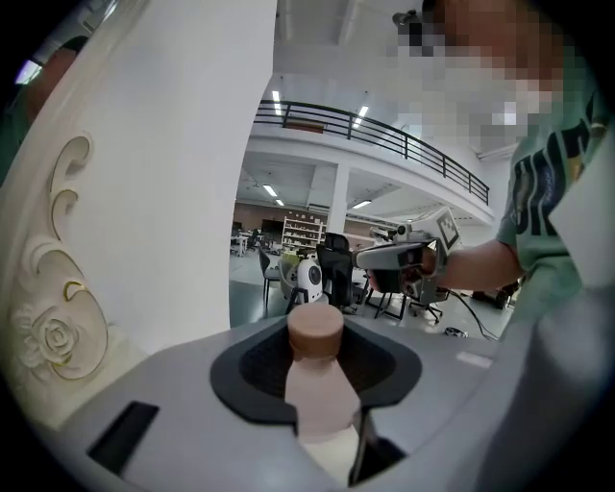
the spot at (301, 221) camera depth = 17.5 ft
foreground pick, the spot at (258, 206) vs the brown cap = The brown cap
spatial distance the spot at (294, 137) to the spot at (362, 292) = 8.6 ft
